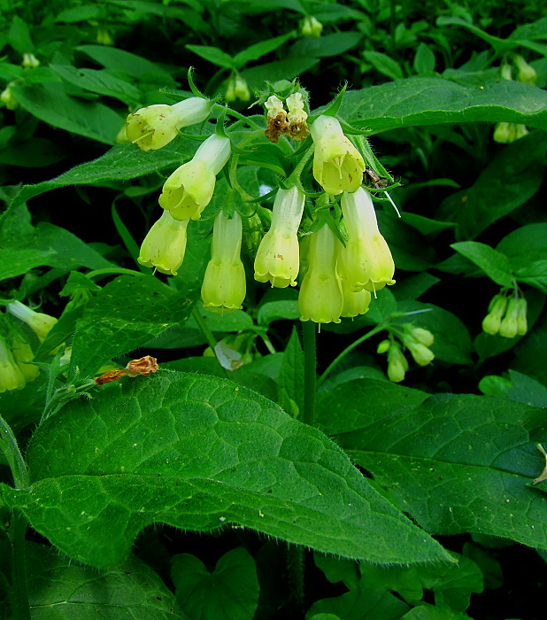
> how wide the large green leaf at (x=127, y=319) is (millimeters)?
~18 mm
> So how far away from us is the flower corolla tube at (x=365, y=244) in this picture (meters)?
~0.165 m
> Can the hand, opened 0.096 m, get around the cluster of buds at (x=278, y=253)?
yes
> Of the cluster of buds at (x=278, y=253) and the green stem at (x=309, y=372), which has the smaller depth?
the cluster of buds
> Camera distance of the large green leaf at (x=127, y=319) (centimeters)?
~18.5 cm
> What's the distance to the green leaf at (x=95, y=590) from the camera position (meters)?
~0.170 m
